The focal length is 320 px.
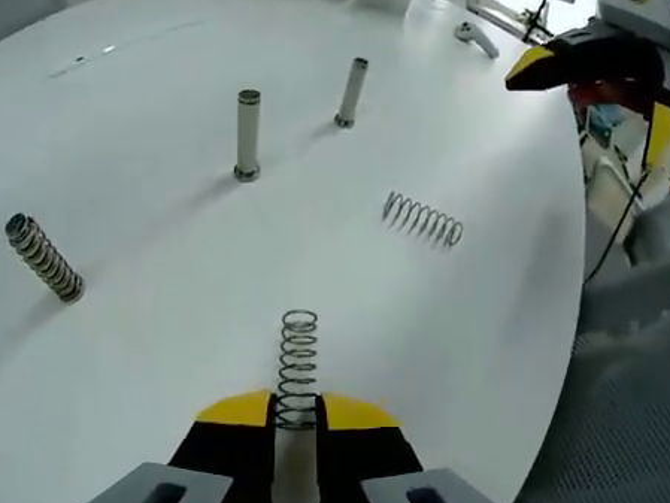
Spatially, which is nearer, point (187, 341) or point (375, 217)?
point (187, 341)

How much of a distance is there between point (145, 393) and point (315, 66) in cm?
33.2

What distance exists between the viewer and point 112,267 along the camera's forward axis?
0.134 metres

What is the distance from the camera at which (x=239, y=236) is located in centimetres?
16.4

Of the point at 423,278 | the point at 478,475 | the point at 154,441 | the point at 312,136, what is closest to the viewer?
the point at 154,441

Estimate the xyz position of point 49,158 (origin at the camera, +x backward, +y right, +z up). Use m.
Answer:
(-0.159, -0.215, 0.072)

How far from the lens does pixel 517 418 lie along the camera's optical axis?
14.1 centimetres

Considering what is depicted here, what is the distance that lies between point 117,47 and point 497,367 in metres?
0.517

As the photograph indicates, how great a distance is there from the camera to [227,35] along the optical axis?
32.3cm

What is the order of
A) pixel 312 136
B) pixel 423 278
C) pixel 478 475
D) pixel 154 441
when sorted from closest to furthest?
pixel 154 441 → pixel 478 475 → pixel 423 278 → pixel 312 136

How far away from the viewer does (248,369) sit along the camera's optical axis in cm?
12.8

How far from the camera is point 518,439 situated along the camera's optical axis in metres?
0.134

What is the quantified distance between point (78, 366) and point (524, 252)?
11.50 inches

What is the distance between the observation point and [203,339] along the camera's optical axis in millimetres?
130

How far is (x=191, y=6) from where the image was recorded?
39.8 centimetres

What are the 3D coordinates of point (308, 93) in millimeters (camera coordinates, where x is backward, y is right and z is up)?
(-261, -22, 144)

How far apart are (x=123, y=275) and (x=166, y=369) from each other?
0.055 metres

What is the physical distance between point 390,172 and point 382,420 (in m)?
0.175

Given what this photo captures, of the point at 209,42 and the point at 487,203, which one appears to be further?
the point at 209,42

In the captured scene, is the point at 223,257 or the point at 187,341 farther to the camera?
the point at 223,257

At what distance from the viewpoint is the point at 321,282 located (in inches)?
6.30

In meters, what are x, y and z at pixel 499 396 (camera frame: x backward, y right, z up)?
(-0.147, 0.094, -0.080)

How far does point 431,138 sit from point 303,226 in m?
0.165
